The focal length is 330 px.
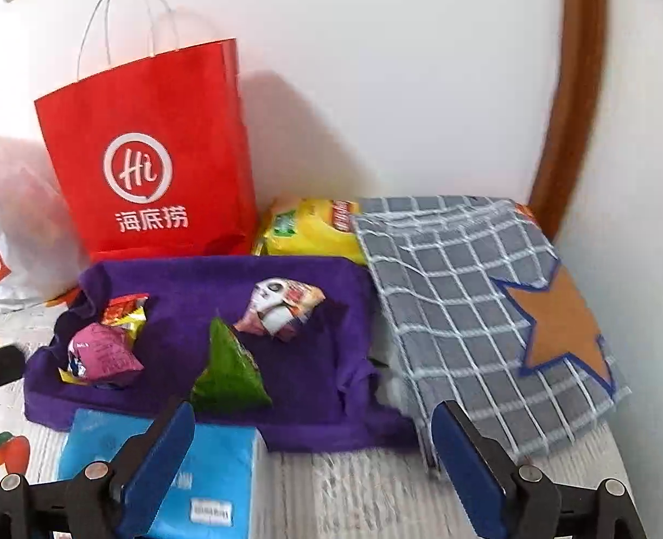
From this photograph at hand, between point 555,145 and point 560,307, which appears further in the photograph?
point 555,145

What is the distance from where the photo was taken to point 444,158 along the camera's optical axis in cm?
45.1

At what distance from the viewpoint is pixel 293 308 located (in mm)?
279

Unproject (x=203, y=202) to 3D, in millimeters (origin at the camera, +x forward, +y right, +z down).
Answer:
(330, -133, -74)

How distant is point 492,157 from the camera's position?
45.3 centimetres

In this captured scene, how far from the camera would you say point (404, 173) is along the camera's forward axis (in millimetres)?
464

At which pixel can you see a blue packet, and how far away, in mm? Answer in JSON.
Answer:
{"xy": [204, 486], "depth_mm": 159}

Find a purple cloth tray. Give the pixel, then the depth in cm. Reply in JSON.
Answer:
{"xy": [334, 291], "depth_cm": 35.4}

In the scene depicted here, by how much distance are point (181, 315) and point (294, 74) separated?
0.32m

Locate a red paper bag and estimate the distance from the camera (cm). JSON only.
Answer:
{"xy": [155, 160], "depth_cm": 29.3}

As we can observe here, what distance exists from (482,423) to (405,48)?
41.7cm

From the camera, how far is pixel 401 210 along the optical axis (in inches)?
16.31

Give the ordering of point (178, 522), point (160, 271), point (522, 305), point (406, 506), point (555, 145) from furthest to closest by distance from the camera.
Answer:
point (555, 145), point (160, 271), point (522, 305), point (406, 506), point (178, 522)

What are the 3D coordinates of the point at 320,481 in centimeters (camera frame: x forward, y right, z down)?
(21.7, -0.7, 16.0)

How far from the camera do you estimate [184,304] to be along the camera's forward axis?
1.151 ft

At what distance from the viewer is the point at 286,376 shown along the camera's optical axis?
28.6 centimetres

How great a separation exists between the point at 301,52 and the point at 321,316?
31.3cm

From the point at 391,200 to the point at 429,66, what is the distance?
19.3cm

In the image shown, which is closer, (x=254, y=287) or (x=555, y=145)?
(x=254, y=287)

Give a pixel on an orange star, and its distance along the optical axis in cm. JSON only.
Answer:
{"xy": [560, 324], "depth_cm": 30.7}

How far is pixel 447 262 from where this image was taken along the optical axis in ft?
1.24

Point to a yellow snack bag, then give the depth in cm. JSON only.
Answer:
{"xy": [307, 226], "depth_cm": 40.2}
